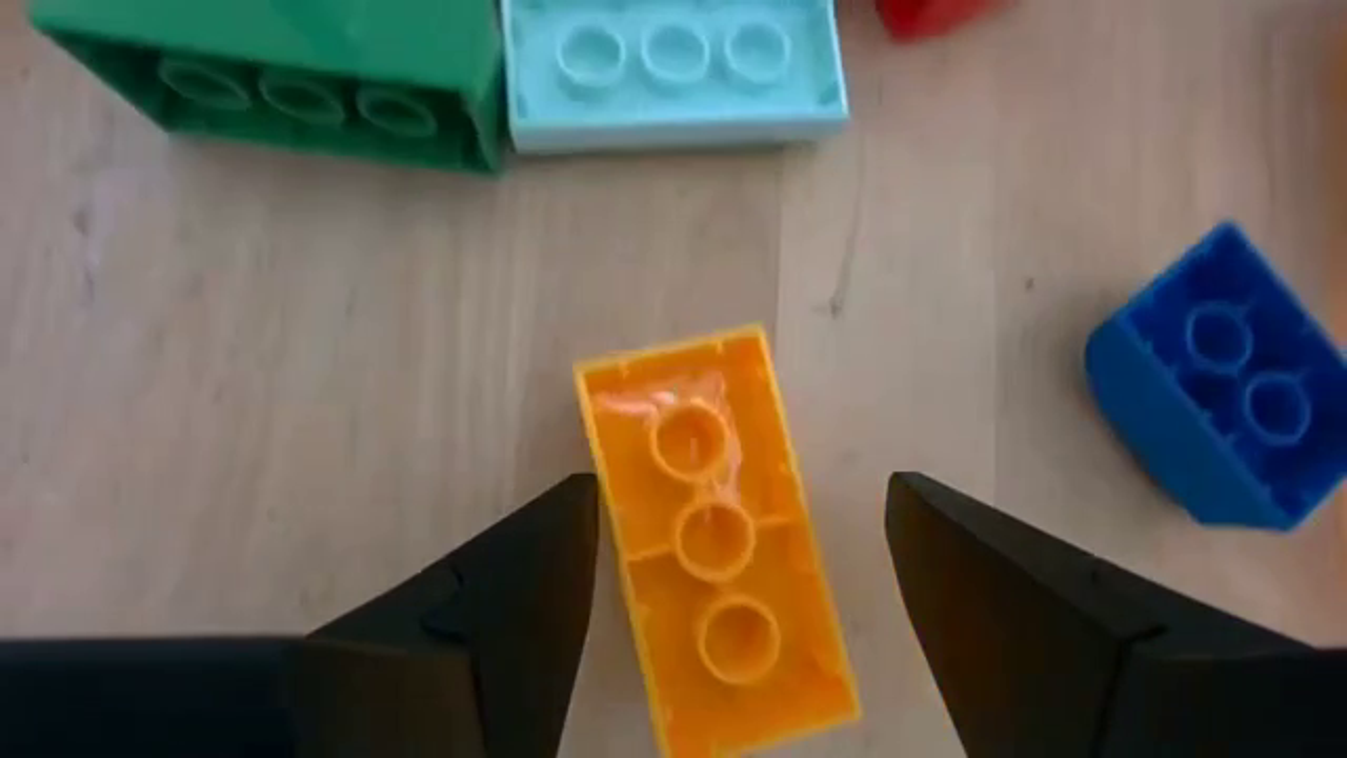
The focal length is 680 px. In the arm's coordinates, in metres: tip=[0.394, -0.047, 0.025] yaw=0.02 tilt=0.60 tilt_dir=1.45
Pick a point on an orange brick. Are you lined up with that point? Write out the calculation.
Orange brick: pixel (718, 540)
Where the gripper would land if lowered straight down: (741, 497)
Gap right in the image ≈ -0.004 m
Gap up in the image ≈ -0.007 m
Image right, in the arm's axes = (cos(yaw), sin(yaw)) = (cos(0.02), sin(0.02)) = (1.000, 0.020)
Image up, in the arm's axes = (-sin(yaw), cos(yaw)) = (-0.020, 1.000)
Move = gap right × image right + gap up × image up = -0.004 × (1.000, 0.020) + (-0.007) × (-0.020, 1.000) = (-0.004, -0.007) m
New position = tip + move = (0.394, -0.047) + (-0.004, -0.007) = (0.390, -0.054) m
Length of the move = √((-0.004)² + (-0.007)²) = 0.008 m
Lined up (within 0.02 m)? 0.008 < 0.02, so yes
